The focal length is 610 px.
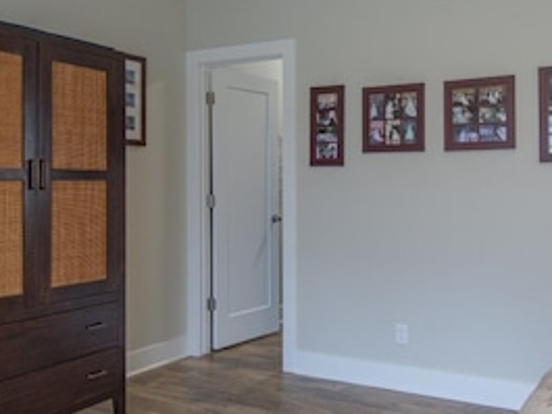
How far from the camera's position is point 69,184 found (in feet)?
9.72

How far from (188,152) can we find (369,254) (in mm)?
1541

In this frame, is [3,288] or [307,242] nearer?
[3,288]

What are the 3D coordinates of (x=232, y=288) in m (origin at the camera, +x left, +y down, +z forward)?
(0.30, 0.59, 4.64)

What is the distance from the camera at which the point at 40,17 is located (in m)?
3.50

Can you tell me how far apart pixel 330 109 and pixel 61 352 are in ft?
6.49

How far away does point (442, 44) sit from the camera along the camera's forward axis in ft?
11.0

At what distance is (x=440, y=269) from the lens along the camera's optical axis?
3398 millimetres

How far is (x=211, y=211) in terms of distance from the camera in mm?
4479

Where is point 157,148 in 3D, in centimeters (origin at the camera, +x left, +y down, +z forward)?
(77, -40, 421)

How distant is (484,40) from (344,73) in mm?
870

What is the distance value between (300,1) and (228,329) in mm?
2374

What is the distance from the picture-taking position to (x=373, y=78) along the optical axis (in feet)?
11.8

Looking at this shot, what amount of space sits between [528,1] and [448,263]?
148cm

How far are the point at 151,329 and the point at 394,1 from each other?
2598 mm

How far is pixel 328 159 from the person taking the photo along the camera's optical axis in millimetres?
3771

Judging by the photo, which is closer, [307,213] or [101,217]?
[101,217]

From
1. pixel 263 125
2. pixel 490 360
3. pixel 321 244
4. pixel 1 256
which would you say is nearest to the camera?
pixel 1 256

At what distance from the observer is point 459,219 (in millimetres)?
3322

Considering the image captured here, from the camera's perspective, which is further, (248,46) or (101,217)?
(248,46)

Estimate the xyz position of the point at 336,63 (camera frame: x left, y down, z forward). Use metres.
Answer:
(-0.38, -0.89, 3.73)

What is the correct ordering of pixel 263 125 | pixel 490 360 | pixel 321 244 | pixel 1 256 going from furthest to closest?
pixel 263 125 > pixel 321 244 > pixel 490 360 > pixel 1 256

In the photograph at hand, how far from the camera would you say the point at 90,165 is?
3062 mm
